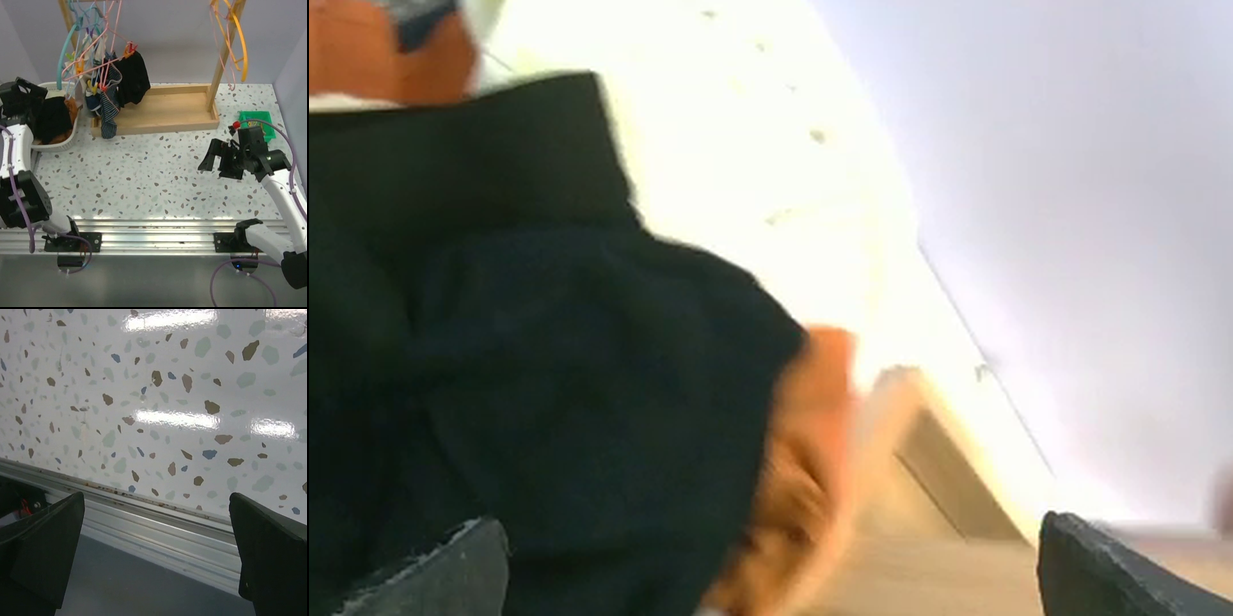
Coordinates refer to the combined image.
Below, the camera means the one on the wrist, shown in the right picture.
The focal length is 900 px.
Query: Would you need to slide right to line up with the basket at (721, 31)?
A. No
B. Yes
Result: A. No
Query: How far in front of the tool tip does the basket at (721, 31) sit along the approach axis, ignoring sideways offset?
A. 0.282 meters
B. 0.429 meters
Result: A. 0.282 meters
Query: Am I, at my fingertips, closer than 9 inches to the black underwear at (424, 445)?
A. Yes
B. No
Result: A. Yes
